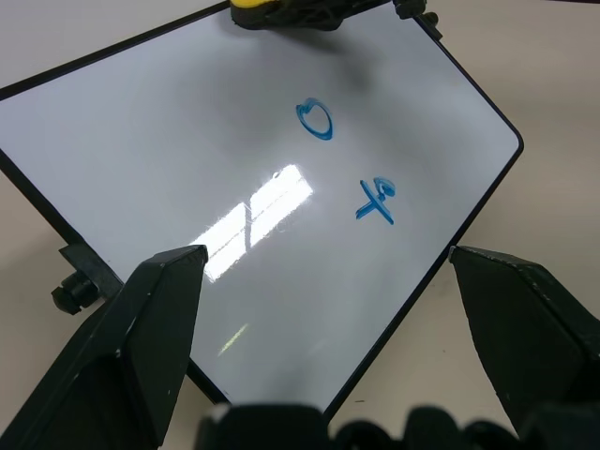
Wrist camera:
How much distance separates the camera from the small circle at 316,120 (cm)? Roughly is fine. Along the camera's viewing axis, the small circle at 316,120 is 20 centimetres out.
The spot at 313,145 nearer to the lens than the spot at 388,111? yes
Looking at this photo, would you say the spot at 245,340 is nearer to the camera than the spot at 422,220? yes
How far off is the spot at 422,220 from the small circle at 316,120 (cm)? Roughly is fine. The distance from the small circle at 316,120 to the spot at 422,220 is 8 centimetres.
How far does the camera sit from the spot at 76,79 (cm)? Roughly is fine. The spot at 76,79 has a depth from the camera of 15 centimetres.
Where along the depth axis is the spot at 286,32, counting from the camera (cm)? Roughly is fine. The distance from the camera to the spot at 286,32 is 21 centimetres.
Along the viewing direction, how far away is the spot at 328,202 (cm)? Roughly is fine. Measured from the camera, the spot at 328,202 is 19 centimetres away.
